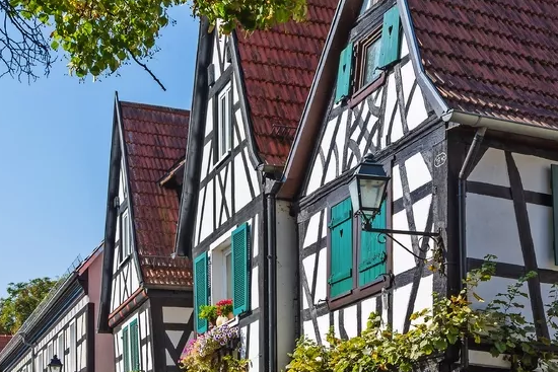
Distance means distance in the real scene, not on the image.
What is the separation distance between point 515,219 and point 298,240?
4.58 metres

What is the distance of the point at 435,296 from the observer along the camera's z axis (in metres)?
13.2

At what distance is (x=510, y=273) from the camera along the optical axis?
44.6 feet

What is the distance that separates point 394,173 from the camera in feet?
48.6

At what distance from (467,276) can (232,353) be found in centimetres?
668

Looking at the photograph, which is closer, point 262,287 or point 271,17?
point 271,17

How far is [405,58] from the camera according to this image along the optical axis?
14.8 meters

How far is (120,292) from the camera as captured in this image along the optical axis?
27.8m

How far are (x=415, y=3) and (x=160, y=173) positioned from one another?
12638 millimetres

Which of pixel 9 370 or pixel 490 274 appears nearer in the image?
pixel 490 274

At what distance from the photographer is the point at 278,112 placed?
62.4 ft

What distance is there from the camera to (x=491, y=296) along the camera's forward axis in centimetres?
1337

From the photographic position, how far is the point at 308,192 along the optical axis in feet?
56.9

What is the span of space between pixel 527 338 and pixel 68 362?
22692mm

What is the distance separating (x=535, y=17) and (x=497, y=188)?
10.9 feet

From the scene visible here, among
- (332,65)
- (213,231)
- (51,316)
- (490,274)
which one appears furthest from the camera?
(51,316)

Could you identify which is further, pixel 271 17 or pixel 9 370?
pixel 9 370

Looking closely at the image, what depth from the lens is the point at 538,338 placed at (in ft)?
44.0

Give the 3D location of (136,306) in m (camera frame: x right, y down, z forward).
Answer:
(-2.89, 2.44, 25.64)

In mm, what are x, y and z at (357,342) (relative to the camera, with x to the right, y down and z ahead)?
(916, 1819, 14713)

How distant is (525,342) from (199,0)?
5095 mm

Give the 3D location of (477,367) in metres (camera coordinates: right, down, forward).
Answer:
(2.06, 1.89, 13.11)

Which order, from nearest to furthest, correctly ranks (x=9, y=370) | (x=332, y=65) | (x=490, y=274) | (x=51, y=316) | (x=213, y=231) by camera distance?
(x=490, y=274), (x=332, y=65), (x=213, y=231), (x=51, y=316), (x=9, y=370)
